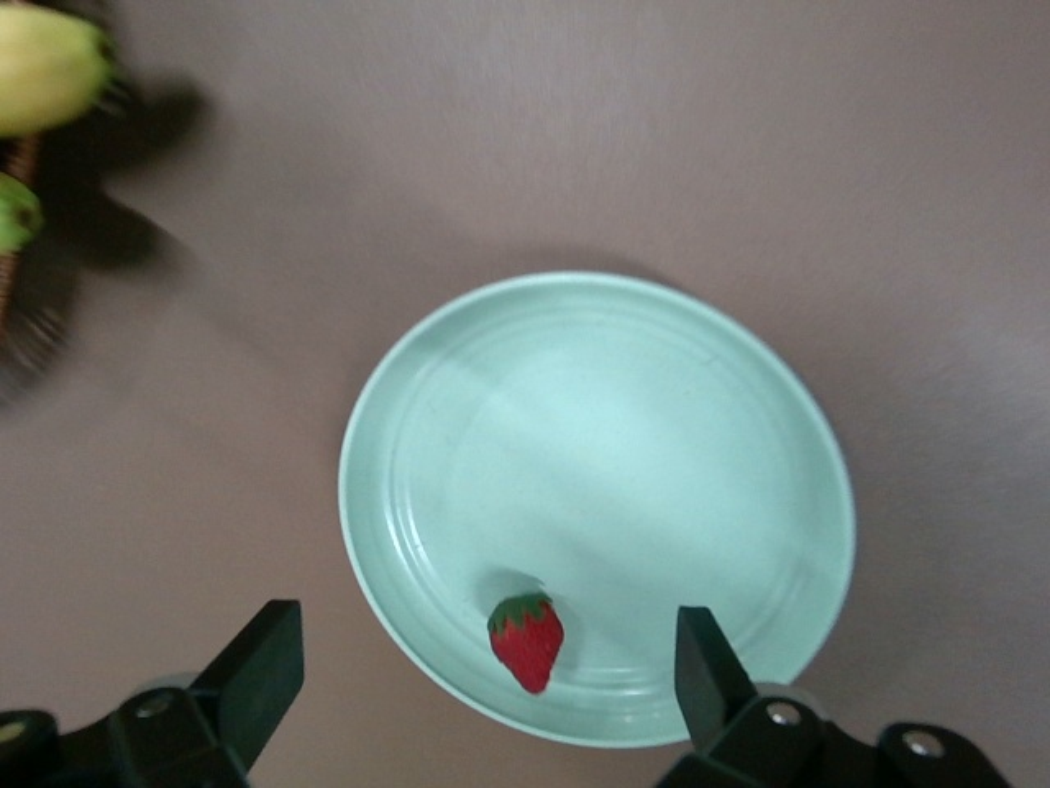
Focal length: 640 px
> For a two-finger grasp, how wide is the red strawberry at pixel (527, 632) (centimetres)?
around 3.0 cm
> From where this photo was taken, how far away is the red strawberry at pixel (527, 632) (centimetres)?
around 26.9 cm
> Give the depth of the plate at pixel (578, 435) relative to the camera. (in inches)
around 10.1 in
